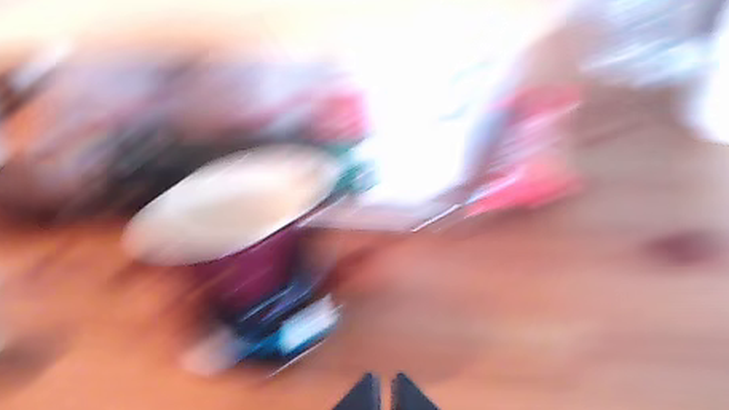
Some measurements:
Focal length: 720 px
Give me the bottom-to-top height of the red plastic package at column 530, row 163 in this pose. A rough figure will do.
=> 0.02 m
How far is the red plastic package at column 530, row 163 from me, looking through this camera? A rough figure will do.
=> 0.49 m
